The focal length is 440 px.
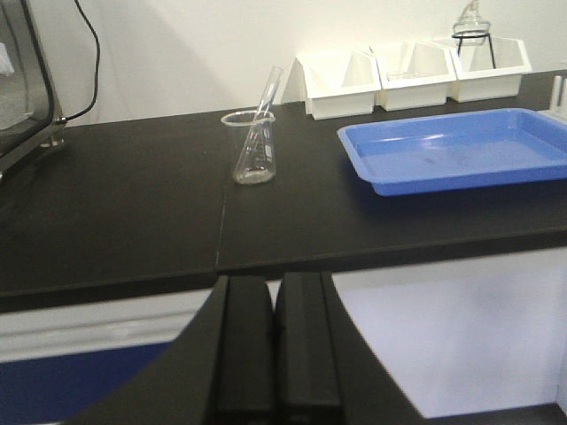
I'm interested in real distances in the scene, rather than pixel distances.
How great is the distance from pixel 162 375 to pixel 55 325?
1.609 feet

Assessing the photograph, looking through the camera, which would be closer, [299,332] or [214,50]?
[299,332]

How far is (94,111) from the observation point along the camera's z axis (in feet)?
3.736

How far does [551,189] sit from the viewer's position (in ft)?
1.786

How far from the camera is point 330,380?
77mm

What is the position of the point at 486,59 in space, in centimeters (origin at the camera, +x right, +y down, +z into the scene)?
(49.2, -31.2, 101.4)

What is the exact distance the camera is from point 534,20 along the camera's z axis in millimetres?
1094

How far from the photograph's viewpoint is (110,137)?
39.57 inches

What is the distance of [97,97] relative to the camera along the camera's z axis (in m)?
1.126

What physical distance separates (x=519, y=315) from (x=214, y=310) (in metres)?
1.076

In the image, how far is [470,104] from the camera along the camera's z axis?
92.6 cm

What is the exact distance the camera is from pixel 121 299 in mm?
477

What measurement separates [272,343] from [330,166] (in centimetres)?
62.0

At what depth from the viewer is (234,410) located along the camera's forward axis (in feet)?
0.245

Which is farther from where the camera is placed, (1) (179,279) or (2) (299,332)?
(1) (179,279)

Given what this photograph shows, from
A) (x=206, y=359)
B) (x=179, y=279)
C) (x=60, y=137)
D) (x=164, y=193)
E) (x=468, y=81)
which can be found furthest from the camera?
(x=60, y=137)

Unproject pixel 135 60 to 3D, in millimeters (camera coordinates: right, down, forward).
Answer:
(-342, -334, 1093)

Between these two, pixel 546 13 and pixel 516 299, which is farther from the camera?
pixel 546 13

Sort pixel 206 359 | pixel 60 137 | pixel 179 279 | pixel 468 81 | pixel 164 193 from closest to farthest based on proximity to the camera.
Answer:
pixel 206 359
pixel 179 279
pixel 164 193
pixel 468 81
pixel 60 137

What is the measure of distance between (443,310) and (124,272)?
0.746m

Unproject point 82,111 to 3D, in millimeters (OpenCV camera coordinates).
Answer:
(-491, -215, 1132)

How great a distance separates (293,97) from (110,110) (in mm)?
479

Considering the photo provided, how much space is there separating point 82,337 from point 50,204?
9.86 inches
